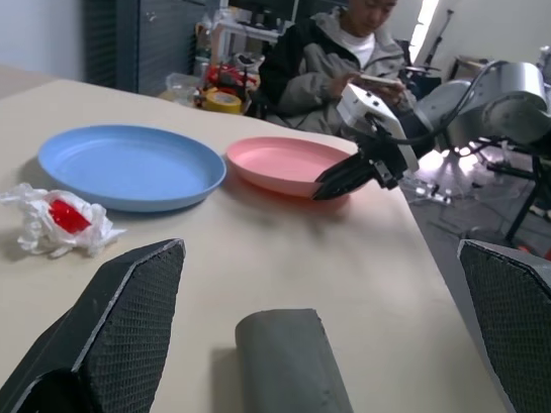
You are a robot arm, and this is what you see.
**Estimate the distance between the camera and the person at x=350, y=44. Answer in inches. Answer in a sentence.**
The camera is 51.3 inches from the person at x=350, y=44.

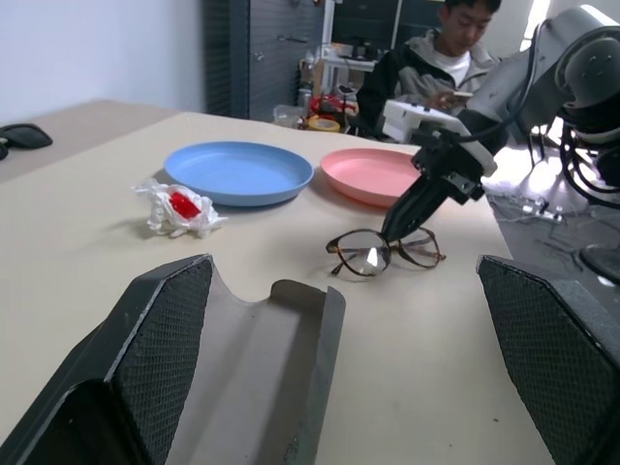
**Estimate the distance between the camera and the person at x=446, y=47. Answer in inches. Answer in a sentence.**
The camera is 48.9 inches from the person at x=446, y=47.

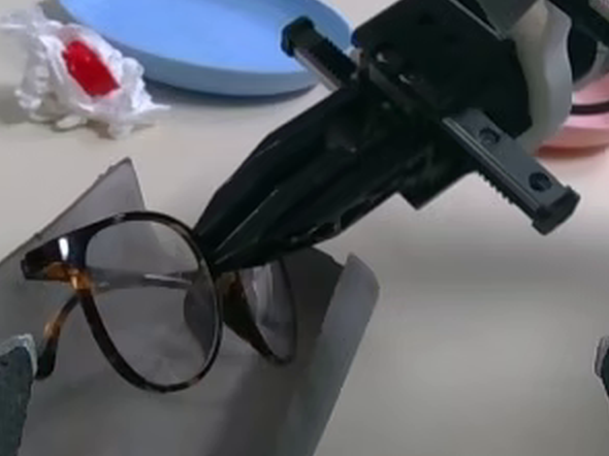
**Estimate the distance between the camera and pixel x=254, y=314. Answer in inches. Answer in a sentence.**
The camera is 10.7 inches from pixel x=254, y=314.

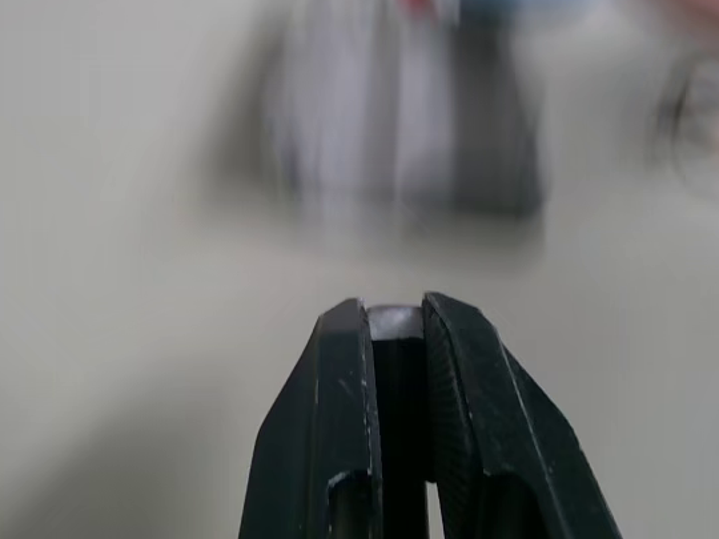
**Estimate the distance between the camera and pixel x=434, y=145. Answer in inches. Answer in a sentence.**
The camera is 8.9 inches from pixel x=434, y=145.

